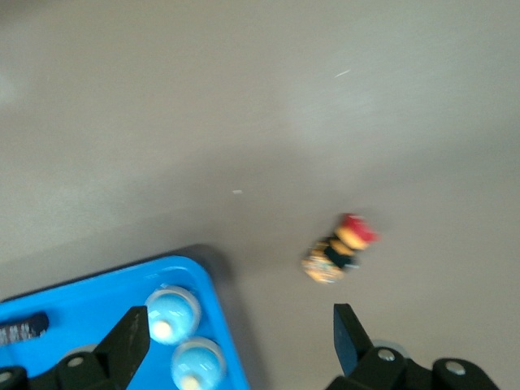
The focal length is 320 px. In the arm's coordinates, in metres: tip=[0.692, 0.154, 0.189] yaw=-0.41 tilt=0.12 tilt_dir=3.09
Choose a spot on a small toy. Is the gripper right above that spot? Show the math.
Small toy: at (333, 255)
Spot straight below the gripper: (269, 222)
Offset right in the image ≈ 0.069 m
Offset up in the image ≈ -0.028 m
Image right, in the arm's axes = (cos(yaw), sin(yaw)) = (cos(-0.41), sin(-0.41)) = (0.917, -0.399)
Image up, in the arm's axes = (-sin(yaw), cos(yaw)) = (0.399, 0.917)
Move = offset right × image right + offset up × image up = 0.069 × (0.917, -0.399) + (-0.028) × (0.399, 0.917) = (0.052, -0.053) m
Goal = tip + move = (0.692, 0.154) + (0.052, -0.053) = (0.744, 0.101) m
Length of the move = √(0.052² + (-0.053)²) = 0.074 m
Lined up (within 0.02 m)? 0.074 ≥ 0.02, so no
